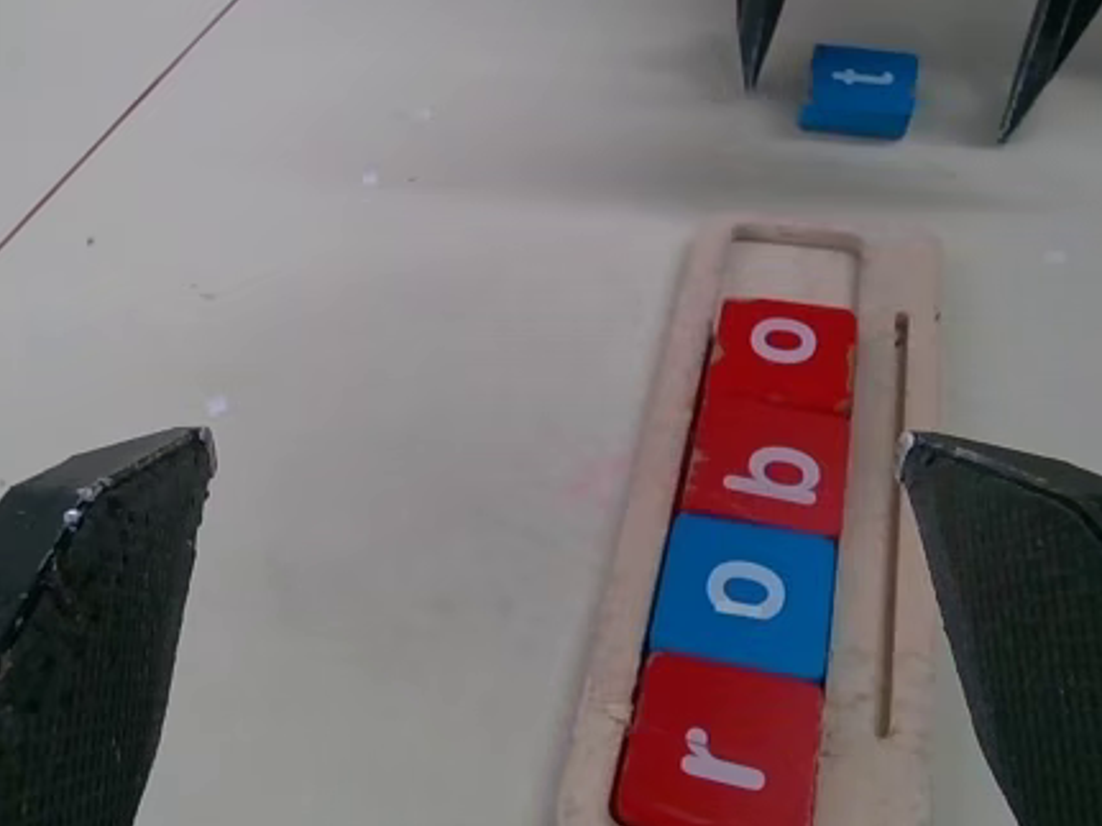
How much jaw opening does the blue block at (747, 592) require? I'd say 3.0cm.
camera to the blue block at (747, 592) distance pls Around 18.2cm.
